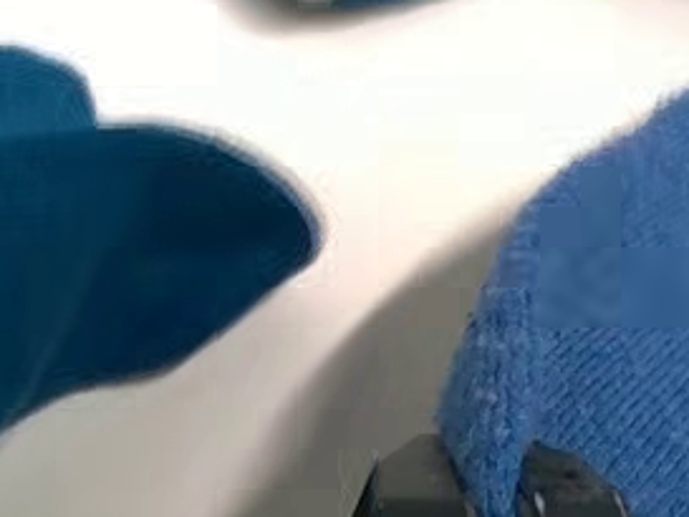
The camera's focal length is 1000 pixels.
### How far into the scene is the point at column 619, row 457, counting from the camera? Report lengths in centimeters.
Roughly 10.3 centimeters

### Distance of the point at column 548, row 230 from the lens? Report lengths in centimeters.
Roughly 12.1 centimeters

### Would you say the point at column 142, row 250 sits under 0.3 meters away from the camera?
Yes

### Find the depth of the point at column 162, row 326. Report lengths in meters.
Roughly 0.136 meters

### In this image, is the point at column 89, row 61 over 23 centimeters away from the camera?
No

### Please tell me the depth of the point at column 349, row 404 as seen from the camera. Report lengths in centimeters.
Roughly 14.1 centimeters

